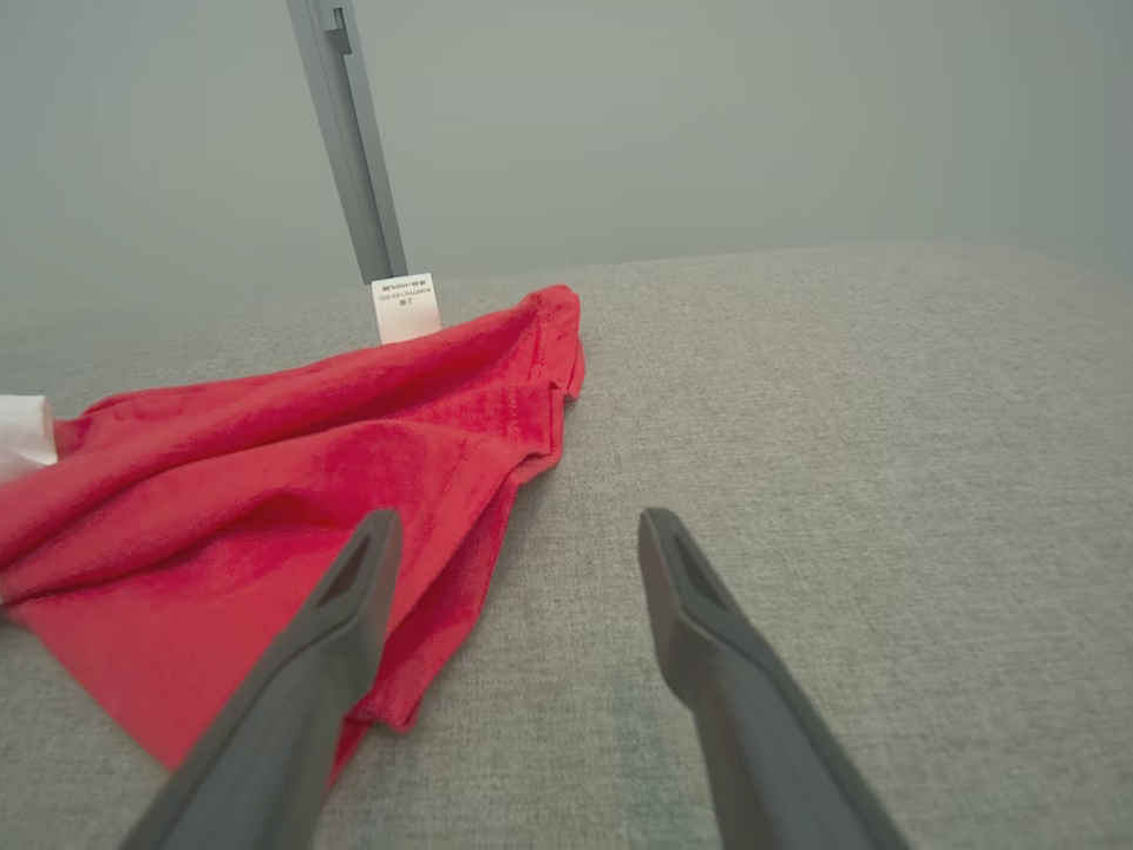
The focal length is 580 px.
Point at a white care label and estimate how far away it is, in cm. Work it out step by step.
Pixel: (406, 308)
Edges: (377, 313), (436, 302)
Size in the image = √((436 - 377)² + (313 - 302)²) = 60 px
Actual size ≈ 2.4 cm
Depth = focal length × actual size / size in the image = 580 × 2.4 / 60 = 23.2 cm
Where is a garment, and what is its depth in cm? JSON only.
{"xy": [149, 550], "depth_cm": 15.1}
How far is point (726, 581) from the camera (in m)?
0.145
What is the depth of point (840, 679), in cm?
12.3
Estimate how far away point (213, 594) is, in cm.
14.4
